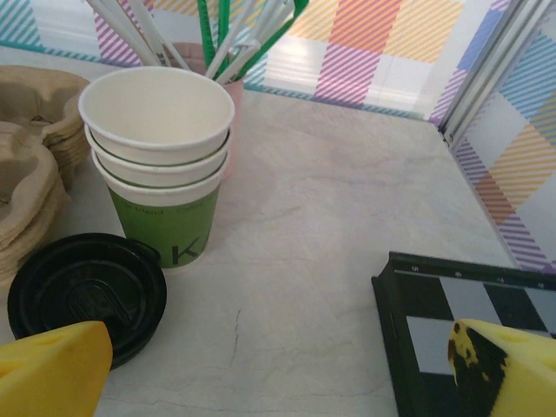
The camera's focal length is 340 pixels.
From where the picture was taken, pixel [71, 336] is about 3.1 inches away.
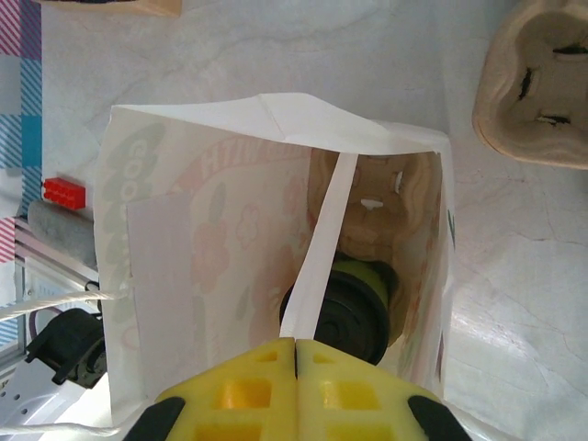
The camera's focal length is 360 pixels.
From where the picture was taken, pixel [149, 277] is about 6.7 inches away.
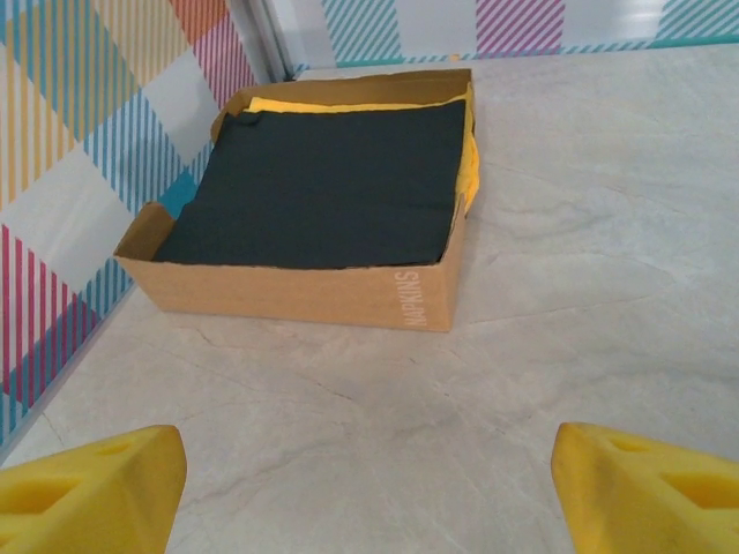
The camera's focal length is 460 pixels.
From where the picture was taken, pixel [620, 293] is about 10.1 inches away.
